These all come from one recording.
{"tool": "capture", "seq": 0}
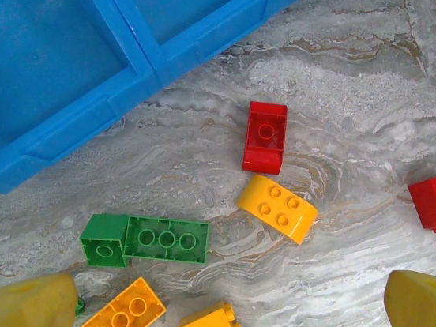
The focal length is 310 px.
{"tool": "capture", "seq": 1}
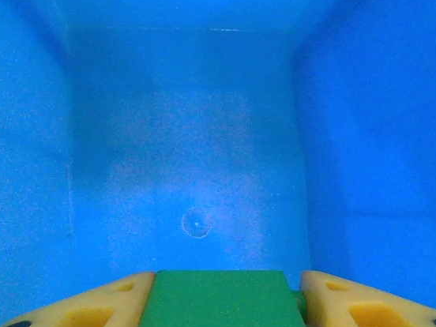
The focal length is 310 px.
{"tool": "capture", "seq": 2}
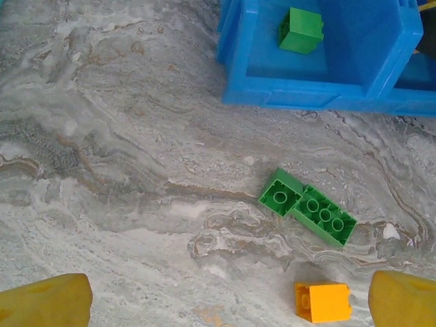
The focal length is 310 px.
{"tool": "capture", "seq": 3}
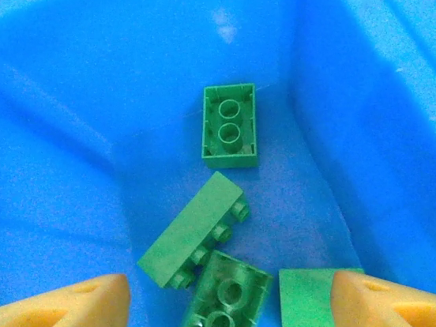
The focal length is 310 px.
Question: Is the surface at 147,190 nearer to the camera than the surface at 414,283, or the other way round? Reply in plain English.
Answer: The nearer one is the surface at 414,283.

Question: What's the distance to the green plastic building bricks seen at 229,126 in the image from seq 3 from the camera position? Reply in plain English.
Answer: 18.0 centimetres from the camera.

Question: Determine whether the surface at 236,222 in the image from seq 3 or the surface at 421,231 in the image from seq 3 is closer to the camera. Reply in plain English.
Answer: The nearer one is the surface at 421,231 in the image from seq 3.

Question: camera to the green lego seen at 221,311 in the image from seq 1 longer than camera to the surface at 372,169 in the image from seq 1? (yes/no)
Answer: No.

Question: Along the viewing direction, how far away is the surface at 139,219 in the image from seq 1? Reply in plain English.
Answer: Somewhere near 16.1 centimetres.

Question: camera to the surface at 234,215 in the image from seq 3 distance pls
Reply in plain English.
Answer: 16.6 centimetres from the camera.

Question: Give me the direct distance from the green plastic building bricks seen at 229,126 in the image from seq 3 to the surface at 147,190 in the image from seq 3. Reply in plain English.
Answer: Around 6.9 centimetres.

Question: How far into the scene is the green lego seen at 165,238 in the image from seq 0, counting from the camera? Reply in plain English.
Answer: That's 24.5 centimetres.

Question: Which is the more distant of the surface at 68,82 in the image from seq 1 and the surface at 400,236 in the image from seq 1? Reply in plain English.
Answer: It's the surface at 68,82 in the image from seq 1.

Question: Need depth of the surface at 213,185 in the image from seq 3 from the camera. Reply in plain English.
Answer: Roughly 16.3 centimetres.

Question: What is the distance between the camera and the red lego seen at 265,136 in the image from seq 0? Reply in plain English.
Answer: That's 26.2 centimetres.

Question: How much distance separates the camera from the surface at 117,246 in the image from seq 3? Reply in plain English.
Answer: Approximately 17.9 centimetres.

